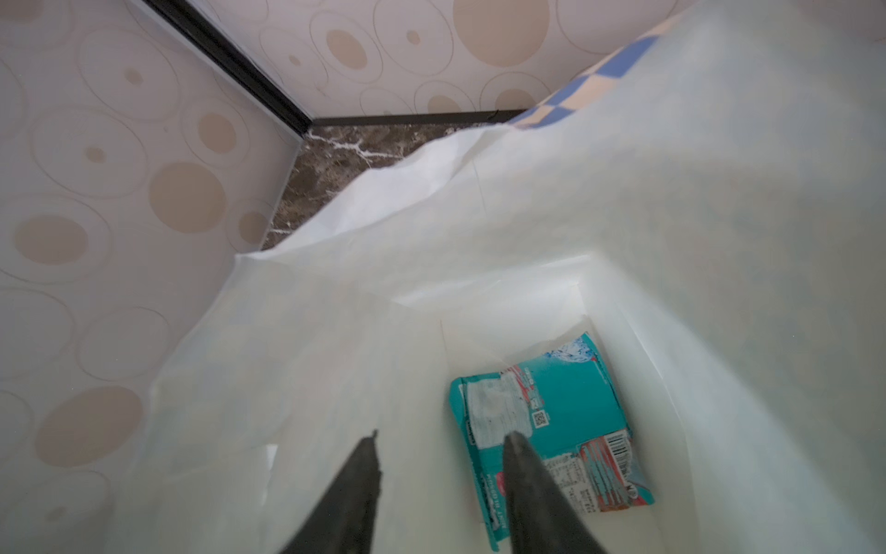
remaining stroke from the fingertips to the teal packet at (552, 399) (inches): 5.6
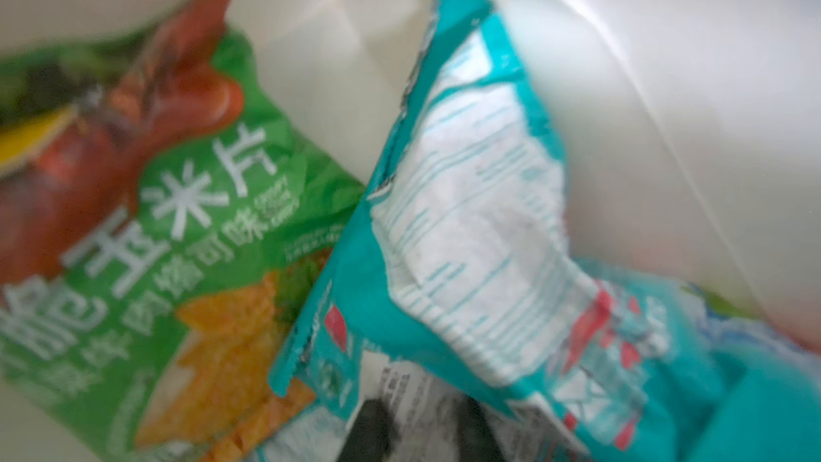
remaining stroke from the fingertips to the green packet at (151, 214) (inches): 0.5
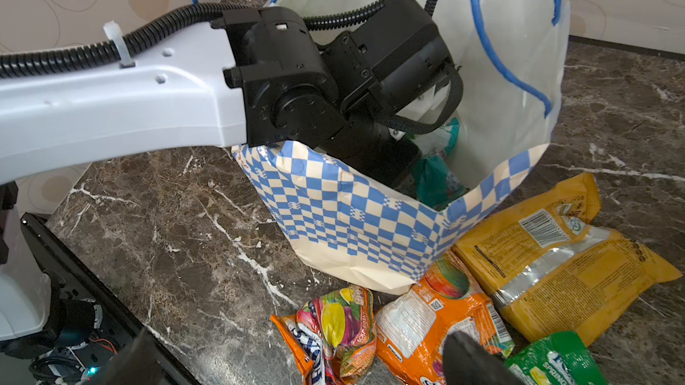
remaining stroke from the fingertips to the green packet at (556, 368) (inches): 4.8
